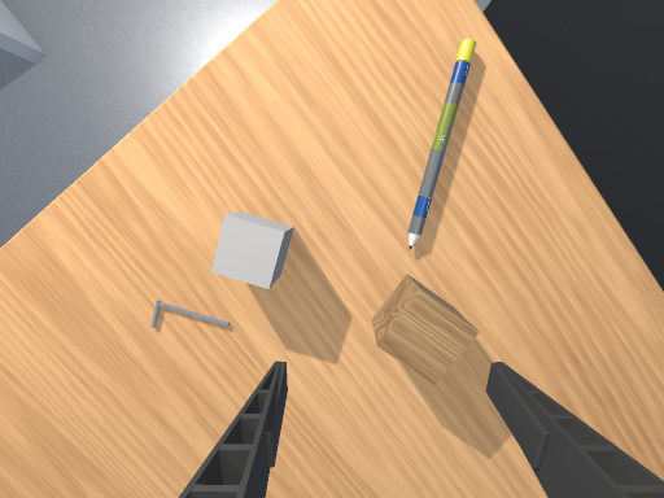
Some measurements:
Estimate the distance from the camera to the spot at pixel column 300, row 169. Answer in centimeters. ~23.0 cm
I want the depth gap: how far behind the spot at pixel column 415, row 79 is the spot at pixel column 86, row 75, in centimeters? ~84.7 cm
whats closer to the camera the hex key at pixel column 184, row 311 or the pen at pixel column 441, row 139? the pen
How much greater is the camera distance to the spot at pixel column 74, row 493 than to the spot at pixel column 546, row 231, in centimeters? ~5.1 cm
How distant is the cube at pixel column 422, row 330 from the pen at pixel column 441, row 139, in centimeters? ~12.8 cm
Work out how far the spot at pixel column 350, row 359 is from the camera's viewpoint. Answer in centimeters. ~25.1 cm
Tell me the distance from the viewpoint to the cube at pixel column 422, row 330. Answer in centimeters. ~19.8 cm
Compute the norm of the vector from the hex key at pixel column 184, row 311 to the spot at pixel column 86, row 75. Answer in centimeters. ~126.0 cm
